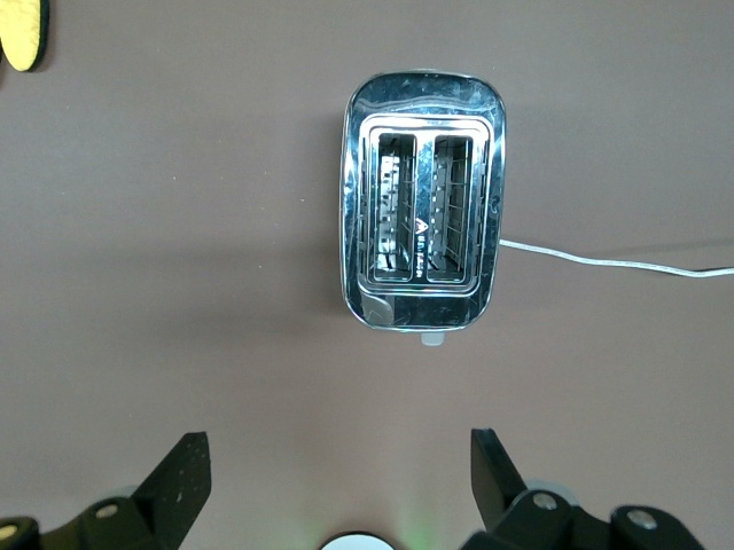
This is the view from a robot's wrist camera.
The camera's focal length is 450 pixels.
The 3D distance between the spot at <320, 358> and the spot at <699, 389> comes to 56.7cm.
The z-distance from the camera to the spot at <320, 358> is 64.6cm.
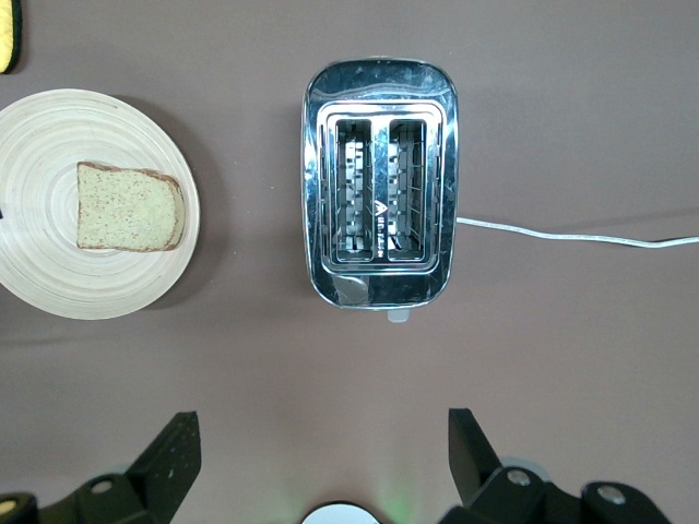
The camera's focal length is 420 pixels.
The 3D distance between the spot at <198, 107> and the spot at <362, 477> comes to 62.4cm.
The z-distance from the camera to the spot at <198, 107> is 57.2cm.
